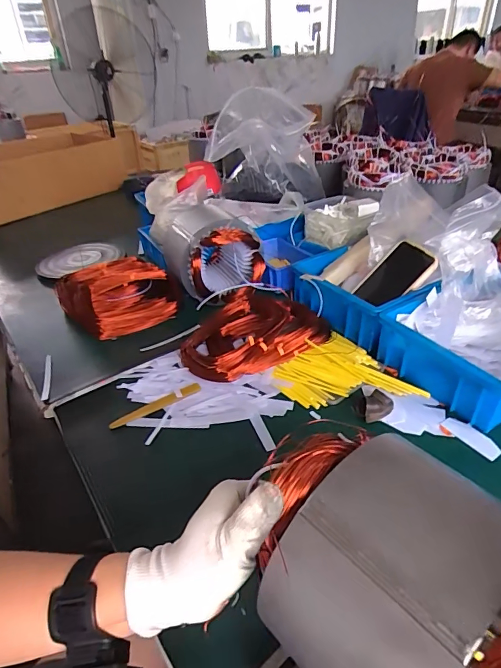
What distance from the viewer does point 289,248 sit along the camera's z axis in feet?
2.942

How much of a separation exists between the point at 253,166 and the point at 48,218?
74.7 centimetres

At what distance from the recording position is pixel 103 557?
319 mm

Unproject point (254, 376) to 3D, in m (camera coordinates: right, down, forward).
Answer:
(0.007, 0.063, 0.631)

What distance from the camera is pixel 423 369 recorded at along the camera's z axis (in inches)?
22.90

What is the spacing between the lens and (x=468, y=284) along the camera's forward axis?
27.18 inches

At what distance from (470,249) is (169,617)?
0.645 metres

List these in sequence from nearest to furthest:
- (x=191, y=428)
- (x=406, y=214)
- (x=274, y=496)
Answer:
(x=274, y=496) → (x=191, y=428) → (x=406, y=214)

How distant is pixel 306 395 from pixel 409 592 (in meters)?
0.386

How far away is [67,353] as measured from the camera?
31.64 inches

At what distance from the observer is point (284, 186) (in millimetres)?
931

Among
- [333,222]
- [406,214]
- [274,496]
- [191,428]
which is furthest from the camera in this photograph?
[333,222]

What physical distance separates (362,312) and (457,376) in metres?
0.171

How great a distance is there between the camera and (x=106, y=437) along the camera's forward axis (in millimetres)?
566

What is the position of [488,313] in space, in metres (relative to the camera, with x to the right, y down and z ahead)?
(0.333, -0.028, 0.593)

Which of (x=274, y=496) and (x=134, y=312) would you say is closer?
(x=274, y=496)

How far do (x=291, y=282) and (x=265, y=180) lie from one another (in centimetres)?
29.3

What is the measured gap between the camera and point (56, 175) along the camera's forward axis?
4.261 feet

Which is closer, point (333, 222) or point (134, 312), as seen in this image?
point (134, 312)

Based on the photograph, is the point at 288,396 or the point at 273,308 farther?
the point at 273,308

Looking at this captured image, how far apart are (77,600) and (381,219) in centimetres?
66.7

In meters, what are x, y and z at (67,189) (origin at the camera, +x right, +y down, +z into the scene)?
(-0.562, -0.446, 1.321)

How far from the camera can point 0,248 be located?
4.627 feet
